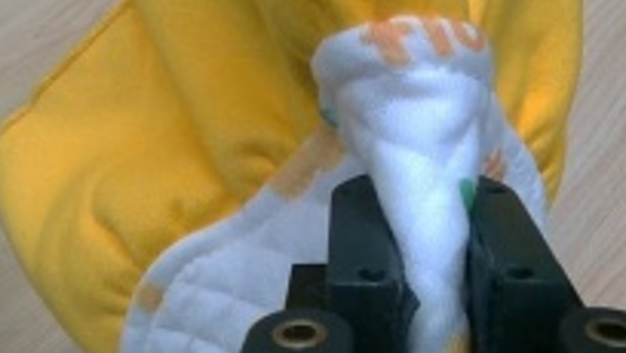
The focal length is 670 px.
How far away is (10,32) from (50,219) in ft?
0.61

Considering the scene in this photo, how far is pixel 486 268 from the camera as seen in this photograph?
7.8 cm

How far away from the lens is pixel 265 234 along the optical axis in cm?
12.8

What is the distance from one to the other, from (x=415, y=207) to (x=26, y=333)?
0.721 feet

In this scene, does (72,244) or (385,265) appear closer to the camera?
(385,265)

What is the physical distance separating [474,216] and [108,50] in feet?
0.39

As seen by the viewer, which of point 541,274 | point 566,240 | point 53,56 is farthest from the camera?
point 53,56

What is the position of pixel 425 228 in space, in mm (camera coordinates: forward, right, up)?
(85, 14, -7)

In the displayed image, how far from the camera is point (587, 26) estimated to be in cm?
31.2

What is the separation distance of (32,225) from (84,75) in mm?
42

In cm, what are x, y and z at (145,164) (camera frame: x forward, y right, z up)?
(16.3, -4.0, 0.3)

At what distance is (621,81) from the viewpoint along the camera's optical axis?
11.74 inches

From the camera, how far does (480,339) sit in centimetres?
8.0

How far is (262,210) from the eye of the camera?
0.13 m

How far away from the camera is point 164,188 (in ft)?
0.51

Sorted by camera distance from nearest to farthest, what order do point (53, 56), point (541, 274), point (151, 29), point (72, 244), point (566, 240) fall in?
point (541, 274), point (151, 29), point (72, 244), point (566, 240), point (53, 56)

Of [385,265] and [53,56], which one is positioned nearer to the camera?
[385,265]

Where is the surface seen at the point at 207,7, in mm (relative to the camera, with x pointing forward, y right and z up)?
(134, -21, 33)

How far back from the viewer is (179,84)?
14.3 centimetres

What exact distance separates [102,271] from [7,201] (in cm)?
4.2

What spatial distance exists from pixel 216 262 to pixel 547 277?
0.259 feet

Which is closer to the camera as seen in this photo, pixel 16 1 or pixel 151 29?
pixel 151 29

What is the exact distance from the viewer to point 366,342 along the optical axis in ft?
0.26
